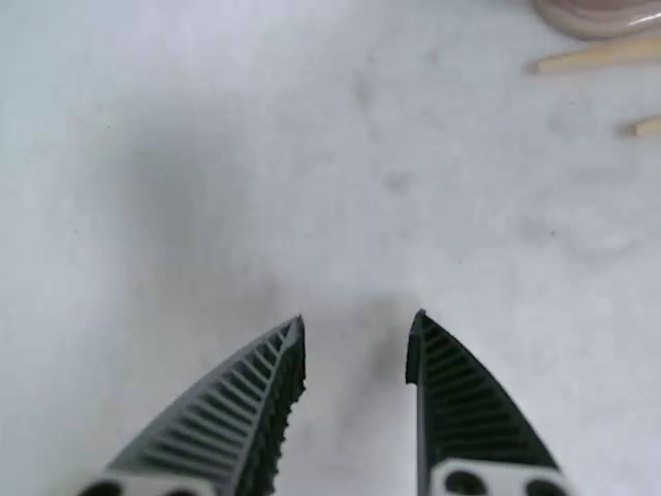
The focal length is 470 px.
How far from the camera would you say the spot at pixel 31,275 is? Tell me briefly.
In this image, the depth of the spot at pixel 31,275 is roughly 22.1 centimeters.
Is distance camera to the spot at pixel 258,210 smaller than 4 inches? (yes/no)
No.
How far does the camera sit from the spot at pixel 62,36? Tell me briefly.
From the viewpoint of this photo, the spot at pixel 62,36 is 22.2 centimeters away.
